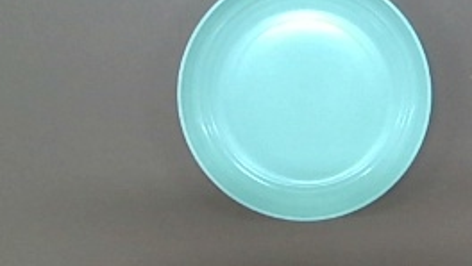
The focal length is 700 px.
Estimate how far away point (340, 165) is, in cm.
56.2
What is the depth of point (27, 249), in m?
0.579
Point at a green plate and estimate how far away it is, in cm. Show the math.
Location: (304, 93)
Opposite edges: (177, 94), (431, 94)
Size in the image = 431 - 177 = 254 px
True size: about 19.7 cm
Depth = focal length * true size / size in the image = 700 * 19.7 / 254 = 54.3 cm
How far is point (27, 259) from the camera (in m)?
0.581
